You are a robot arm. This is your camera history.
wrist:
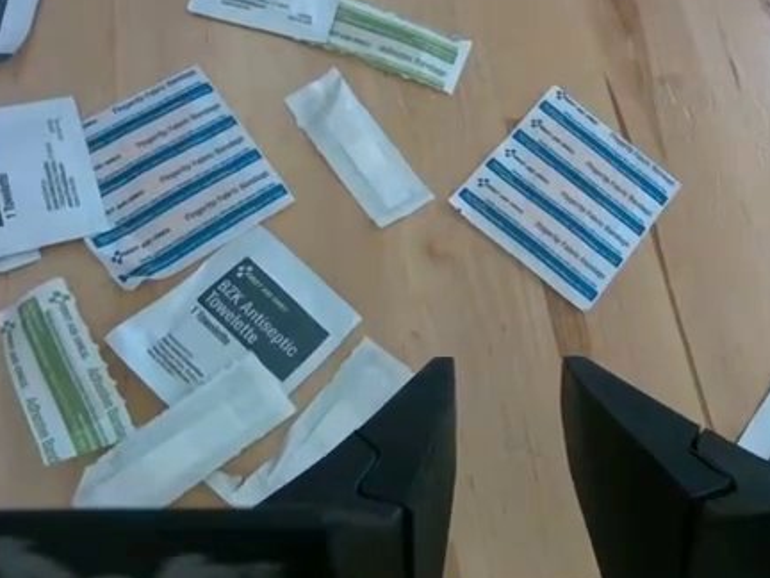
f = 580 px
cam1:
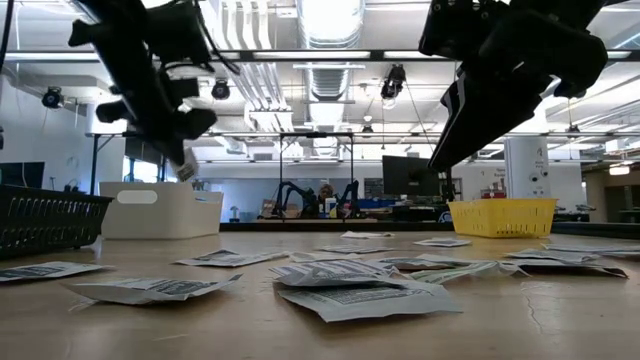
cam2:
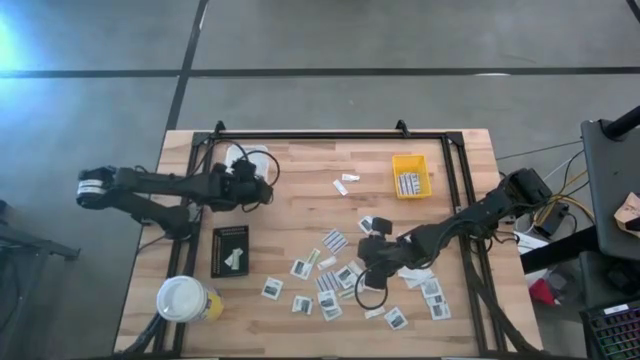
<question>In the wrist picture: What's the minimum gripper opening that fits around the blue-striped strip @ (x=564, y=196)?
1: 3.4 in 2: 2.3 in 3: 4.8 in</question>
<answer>2</answer>
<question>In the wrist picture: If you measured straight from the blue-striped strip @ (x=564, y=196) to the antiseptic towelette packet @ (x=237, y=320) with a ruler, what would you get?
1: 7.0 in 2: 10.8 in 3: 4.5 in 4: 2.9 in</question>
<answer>3</answer>
